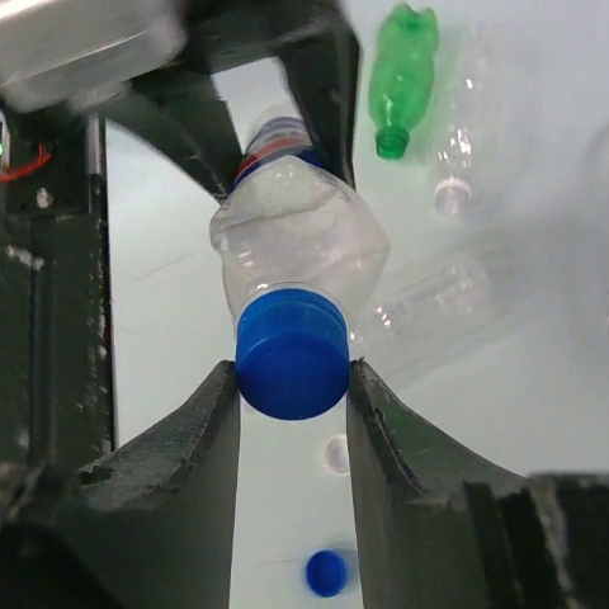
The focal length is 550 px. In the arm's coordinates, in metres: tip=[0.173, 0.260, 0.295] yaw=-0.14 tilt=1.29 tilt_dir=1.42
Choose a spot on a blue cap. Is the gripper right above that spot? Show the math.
Blue cap: at (293, 360)
Where the gripper would land: (293, 370)
Offset right in the image ≈ 0.000 m
Offset up in the image ≈ -0.002 m
Image right, in the arm's axes = (cos(yaw), sin(yaw)) = (cos(-0.14), sin(-0.14)) = (0.990, -0.140)
Image up, in the arm's axes = (-sin(yaw), cos(yaw)) = (0.140, 0.990)
Move = offset right × image right + offset up × image up = 0.000 × (0.990, -0.140) + (-0.002) × (0.140, 0.990) = (0.000, -0.002) m
Target = tip + move = (0.173, 0.260) + (0.000, -0.002) = (0.173, 0.258) m
Length of the move = √(0.000² + (-0.002)²) = 0.002 m
Lined up (within 0.02 m)? 0.002 < 0.02, so yes
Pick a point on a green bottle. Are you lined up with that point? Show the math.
Green bottle: at (401, 79)
Where the gripper would land: (293, 370)
Offset right in the image ≈ 0.105 m
Offset up in the image ≈ 0.351 m
Image right, in the arm's axes = (cos(yaw), sin(yaw)) = (cos(-0.14), sin(-0.14)) = (0.990, -0.140)
Image up, in the arm's axes = (-sin(yaw), cos(yaw)) = (0.140, 0.990)
Move = offset right × image right + offset up × image up = 0.105 × (0.990, -0.140) + 0.351 × (0.140, 0.990) = (0.153, 0.333) m
Target = tip + move = (0.173, 0.260) + (0.153, 0.333) = (0.326, 0.593) m
Length of the move = √(0.153² + 0.333²) = 0.366 m
Lined up (within 0.02 m)? 0.366 ≥ 0.02, so no
